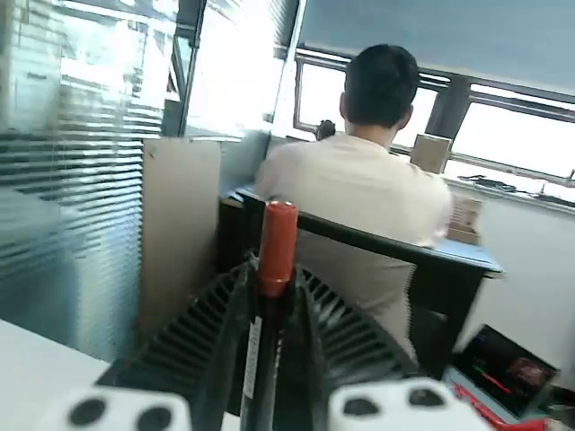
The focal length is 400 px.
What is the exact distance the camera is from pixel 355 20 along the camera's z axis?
191.1 cm

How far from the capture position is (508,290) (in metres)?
1.957

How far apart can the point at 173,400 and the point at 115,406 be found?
0.010m

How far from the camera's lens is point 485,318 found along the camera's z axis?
6.599 feet

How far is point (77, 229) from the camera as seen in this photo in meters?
0.967

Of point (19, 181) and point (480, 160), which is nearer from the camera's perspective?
point (19, 181)

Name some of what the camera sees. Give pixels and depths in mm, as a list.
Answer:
- orange-red cap (277, 237): 130 mm

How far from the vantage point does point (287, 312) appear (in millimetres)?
129

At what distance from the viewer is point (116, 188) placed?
105.3cm

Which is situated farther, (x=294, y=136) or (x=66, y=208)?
(x=294, y=136)

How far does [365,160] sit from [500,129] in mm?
1358

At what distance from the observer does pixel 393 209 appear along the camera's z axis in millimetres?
808

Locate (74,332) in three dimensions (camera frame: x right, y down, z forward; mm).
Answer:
(-556, 292, 1014)

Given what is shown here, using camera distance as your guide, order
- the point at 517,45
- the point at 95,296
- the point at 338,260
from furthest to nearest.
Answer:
the point at 517,45 → the point at 95,296 → the point at 338,260

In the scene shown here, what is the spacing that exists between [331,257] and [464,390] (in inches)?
27.20

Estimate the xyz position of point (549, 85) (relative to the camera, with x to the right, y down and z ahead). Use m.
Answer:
(1.076, -0.556, 1.732)

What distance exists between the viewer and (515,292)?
1948 millimetres

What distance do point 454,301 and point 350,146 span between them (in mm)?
374
